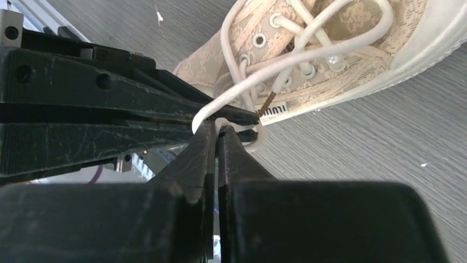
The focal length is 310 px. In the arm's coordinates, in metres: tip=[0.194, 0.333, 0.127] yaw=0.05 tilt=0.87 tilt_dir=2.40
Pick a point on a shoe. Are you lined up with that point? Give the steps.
Shoe: at (358, 11)
Where the gripper would land if it went straight down: (246, 118)
Gap right in the picture ≈ 0.039 m
Gap up in the picture ≈ 0.055 m
Picture right, in the arm's axes = (cos(yaw), sin(yaw)) = (cos(0.05), sin(0.05)) = (0.999, 0.050)
Picture up, in the arm's axes = (-sin(yaw), cos(yaw)) = (-0.050, 0.999)
Move = gap right × picture right + gap up × picture up = 0.039 × (0.999, 0.050) + 0.055 × (-0.050, 0.999) = (0.036, 0.057) m
New position = tip + move = (0.194, 0.333) + (0.036, 0.057) = (0.230, 0.390) m
Distance to move = √(0.036² + 0.057²) = 0.067 m
Lined up (within 0.02 m)? 0.067 ≥ 0.02, so no
